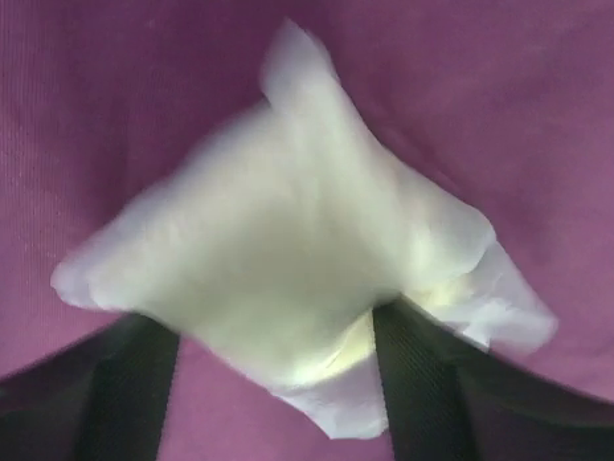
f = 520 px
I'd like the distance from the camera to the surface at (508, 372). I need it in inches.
Around 3.4 inches.
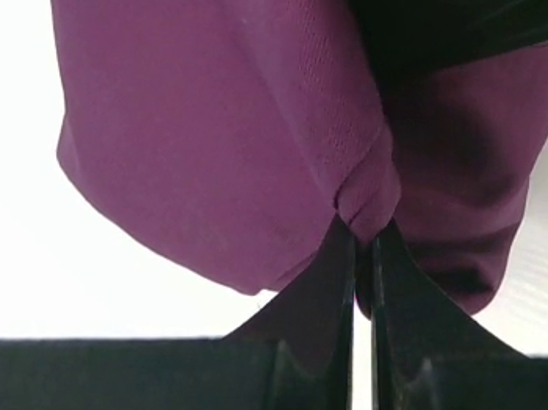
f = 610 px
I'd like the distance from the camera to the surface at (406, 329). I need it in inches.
Around 3.2 inches.
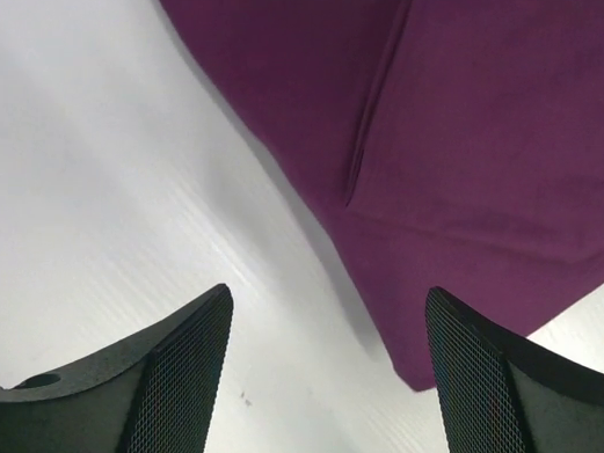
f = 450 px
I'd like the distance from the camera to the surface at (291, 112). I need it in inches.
Around 9.4 inches.
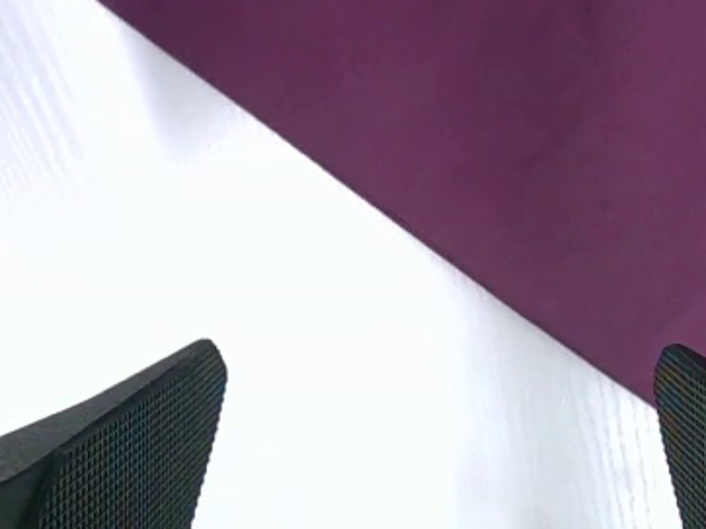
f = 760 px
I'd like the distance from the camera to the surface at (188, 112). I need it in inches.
Around 9.6 inches.
